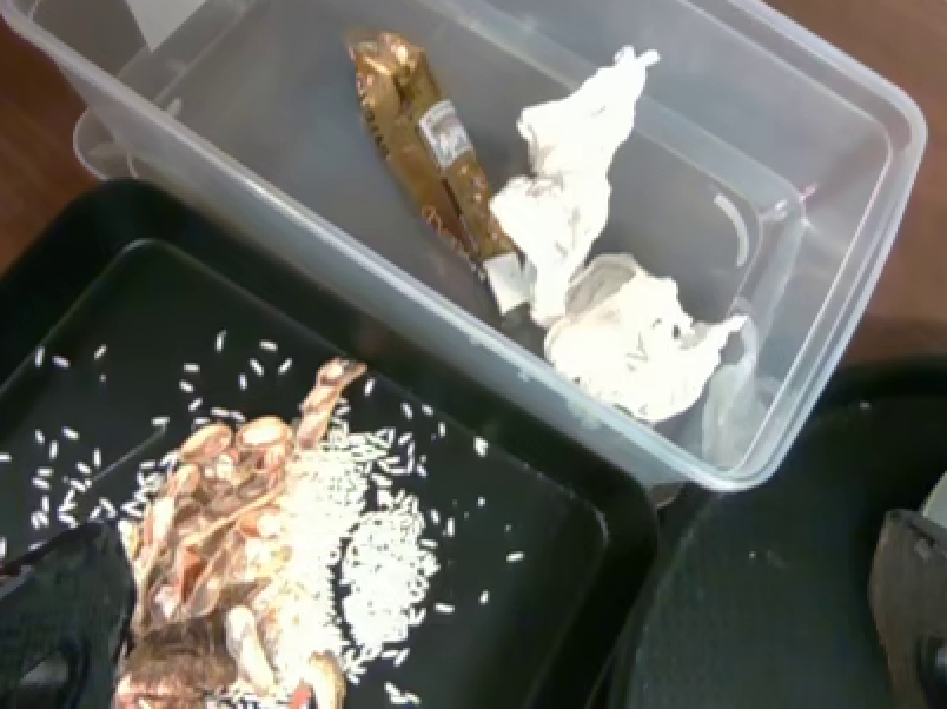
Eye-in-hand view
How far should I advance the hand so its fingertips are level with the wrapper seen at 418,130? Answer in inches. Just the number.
11.2

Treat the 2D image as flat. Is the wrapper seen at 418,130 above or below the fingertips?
above

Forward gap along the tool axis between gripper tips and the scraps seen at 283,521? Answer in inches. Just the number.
6.4

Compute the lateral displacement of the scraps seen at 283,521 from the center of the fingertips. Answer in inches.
left by 3.5

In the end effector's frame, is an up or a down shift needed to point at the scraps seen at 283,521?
down

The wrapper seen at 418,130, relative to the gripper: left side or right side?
left

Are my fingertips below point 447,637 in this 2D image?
no

